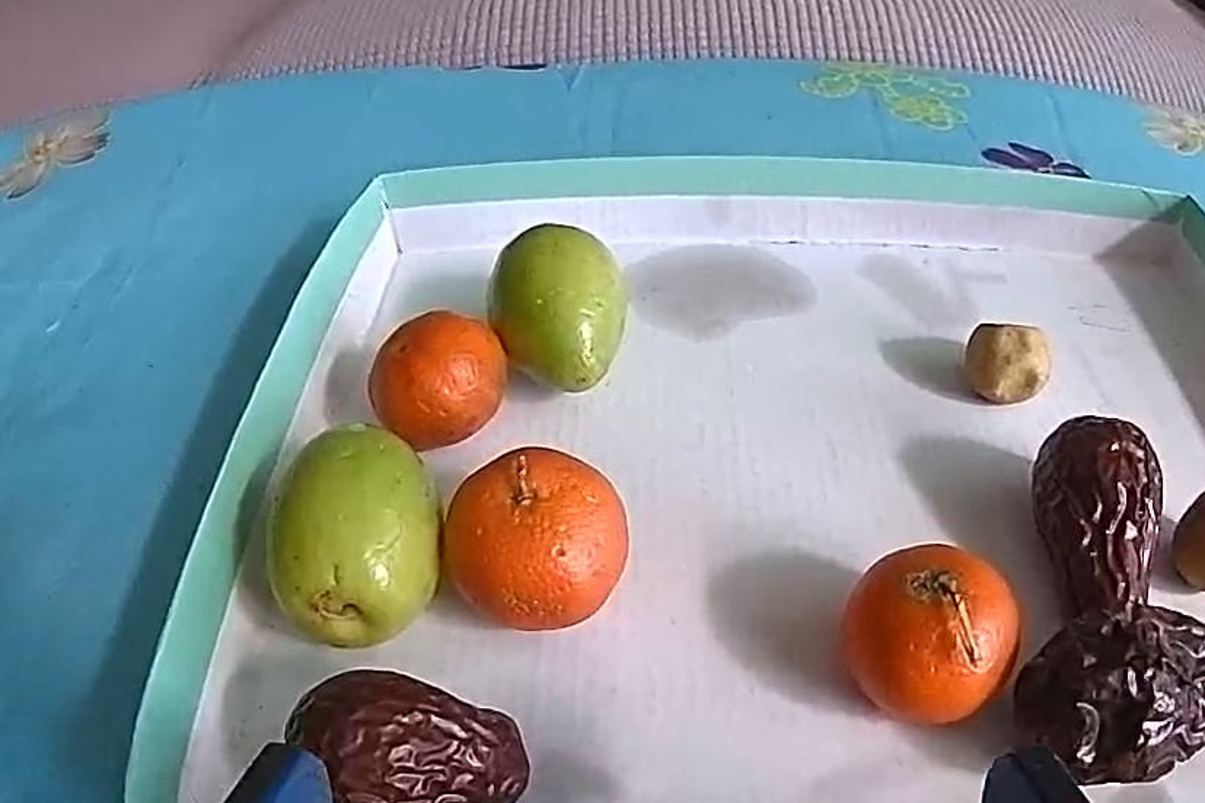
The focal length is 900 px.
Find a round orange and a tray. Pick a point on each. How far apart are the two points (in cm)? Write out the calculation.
Round orange: at (536, 531), depth: about 17.5 cm
Tray: at (787, 426), depth: about 23.3 cm
Offset across the image: about 6.4 cm
Depth offset = 23.3 - 17.5 = 5.8 cm
Straight-line distance = sqrt(offset across the image^2 + depth offset^2) = sqrt(6.4^2 + 5.8^2) = 8.6 cm
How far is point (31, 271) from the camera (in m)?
0.304
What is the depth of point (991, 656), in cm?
16.0
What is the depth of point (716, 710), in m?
0.182
